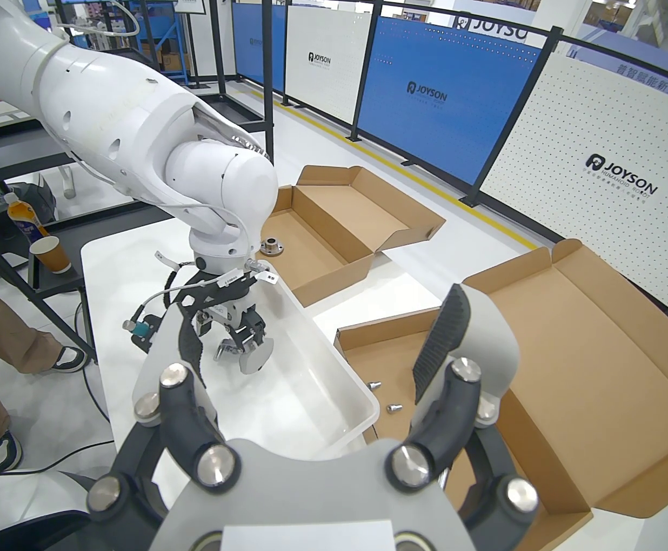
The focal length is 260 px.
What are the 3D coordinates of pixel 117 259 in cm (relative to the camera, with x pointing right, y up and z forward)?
(-44.5, 3.0, 49.9)

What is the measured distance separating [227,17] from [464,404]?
16.189 feet

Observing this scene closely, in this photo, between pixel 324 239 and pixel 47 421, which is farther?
pixel 47 421

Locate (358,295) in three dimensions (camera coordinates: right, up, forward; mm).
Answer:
(43, -46, 519)

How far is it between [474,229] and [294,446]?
190.8 centimetres

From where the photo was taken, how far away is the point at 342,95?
2.54m

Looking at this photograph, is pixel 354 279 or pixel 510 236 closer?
pixel 354 279

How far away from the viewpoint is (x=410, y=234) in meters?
0.58

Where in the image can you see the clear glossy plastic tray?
[342, 364]

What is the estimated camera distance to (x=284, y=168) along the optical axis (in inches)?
76.22

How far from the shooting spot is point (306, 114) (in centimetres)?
303.6

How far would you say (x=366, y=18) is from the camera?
80.30 inches

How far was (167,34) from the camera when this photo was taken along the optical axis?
2988 millimetres

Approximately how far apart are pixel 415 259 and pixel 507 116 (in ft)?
3.85

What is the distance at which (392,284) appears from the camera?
0.56 m

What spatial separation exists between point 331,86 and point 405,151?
1.11 meters

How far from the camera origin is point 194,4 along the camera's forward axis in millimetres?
1773

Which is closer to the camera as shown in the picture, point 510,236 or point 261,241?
point 261,241
